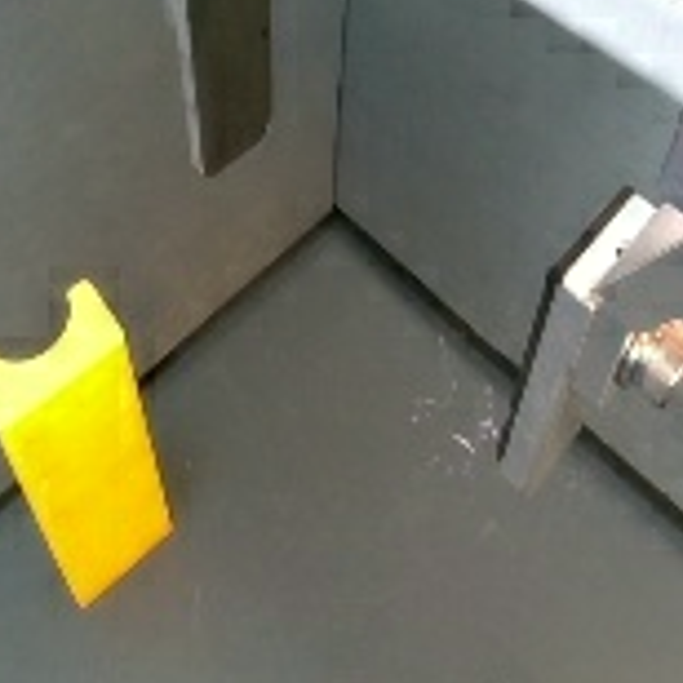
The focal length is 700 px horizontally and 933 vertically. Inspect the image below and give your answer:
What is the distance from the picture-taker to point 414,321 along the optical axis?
38.3 cm

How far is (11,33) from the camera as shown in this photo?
1.049 ft

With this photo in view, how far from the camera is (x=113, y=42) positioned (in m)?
0.345

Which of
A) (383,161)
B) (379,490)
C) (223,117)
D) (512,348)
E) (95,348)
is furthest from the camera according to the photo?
(383,161)

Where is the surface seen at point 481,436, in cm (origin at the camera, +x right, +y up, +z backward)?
(6.9, -3.6, -34.6)

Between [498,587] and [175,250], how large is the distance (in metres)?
0.203

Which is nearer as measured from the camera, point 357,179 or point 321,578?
point 321,578

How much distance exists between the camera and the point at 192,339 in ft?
1.223

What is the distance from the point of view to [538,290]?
0.354m

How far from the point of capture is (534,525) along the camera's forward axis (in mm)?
321

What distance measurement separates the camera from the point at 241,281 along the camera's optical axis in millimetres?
381

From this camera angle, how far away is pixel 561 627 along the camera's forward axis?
0.970 feet

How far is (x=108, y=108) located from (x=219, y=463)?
0.141 metres

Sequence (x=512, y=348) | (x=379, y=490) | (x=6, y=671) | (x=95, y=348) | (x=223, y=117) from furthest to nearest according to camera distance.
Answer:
(x=512, y=348)
(x=379, y=490)
(x=6, y=671)
(x=95, y=348)
(x=223, y=117)

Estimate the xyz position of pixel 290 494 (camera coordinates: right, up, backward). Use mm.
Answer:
(-24, -54, -326)

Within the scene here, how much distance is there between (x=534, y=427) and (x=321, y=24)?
330mm

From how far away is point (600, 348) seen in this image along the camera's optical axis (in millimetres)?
107

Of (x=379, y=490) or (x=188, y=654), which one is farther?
(x=379, y=490)

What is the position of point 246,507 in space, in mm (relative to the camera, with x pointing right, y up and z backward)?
(-45, -59, -321)

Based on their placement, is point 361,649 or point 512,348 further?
point 512,348

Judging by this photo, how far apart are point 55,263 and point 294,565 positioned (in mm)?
156

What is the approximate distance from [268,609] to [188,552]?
1.69 inches

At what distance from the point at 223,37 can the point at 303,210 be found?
0.929 feet
